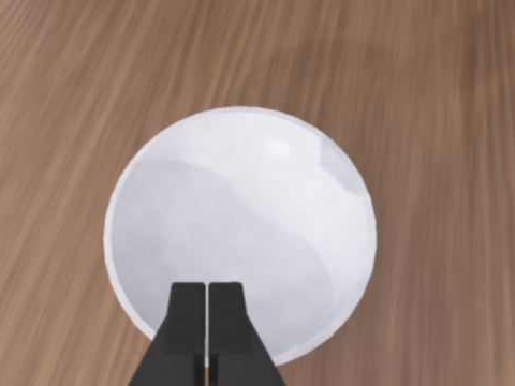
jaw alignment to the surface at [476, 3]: 15.4cm right and 9.8cm up
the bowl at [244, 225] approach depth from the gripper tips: 5.5cm
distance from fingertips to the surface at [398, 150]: 12.3cm
